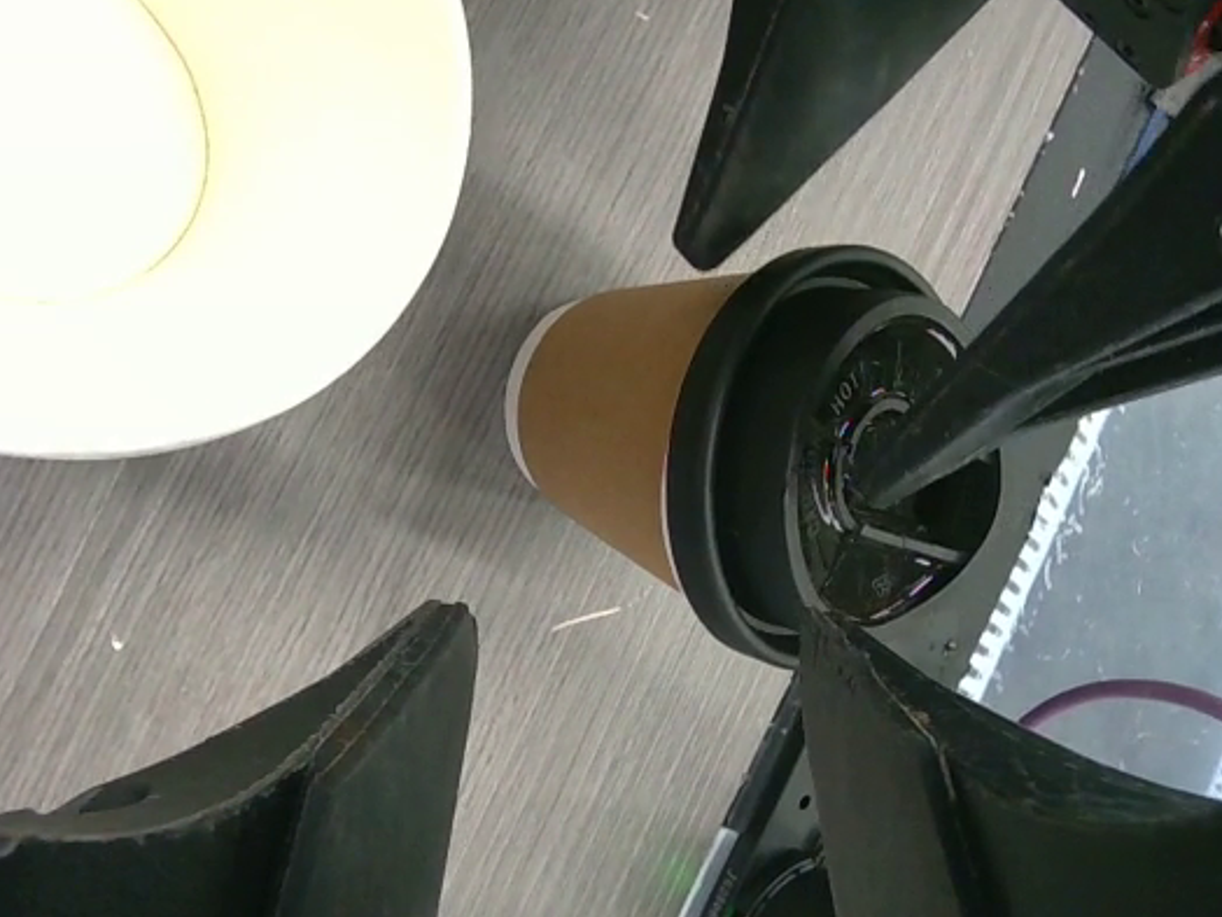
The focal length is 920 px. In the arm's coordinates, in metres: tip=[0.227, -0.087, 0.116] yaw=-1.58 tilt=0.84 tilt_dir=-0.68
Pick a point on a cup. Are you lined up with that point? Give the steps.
Cup: at (609, 418)
Going straight down, the gripper lands at: (397, 500)
Gap right in the picture ~ 0.024 m
Gap up in the picture ~ 0.026 m
Picture right, in the arm's axes = (cos(yaw), sin(yaw)) = (cos(-1.58), sin(-1.58)) = (-0.009, -1.000)
Picture up, in the arm's axes = (-sin(yaw), cos(yaw)) = (1.000, -0.009)
Move = gap right * picture right + gap up * picture up = 0.024 * (-0.009, -1.000) + 0.026 * (1.000, -0.009) = (0.026, -0.024) m
Target = tip + move = (0.227, -0.087) + (0.026, -0.024) = (0.253, -0.111) m
Distance to move = sqrt(0.026**2 + (-0.024)**2) = 0.035 m
Lined up (within 0.02 m)? 0.035 >= 0.02, so no
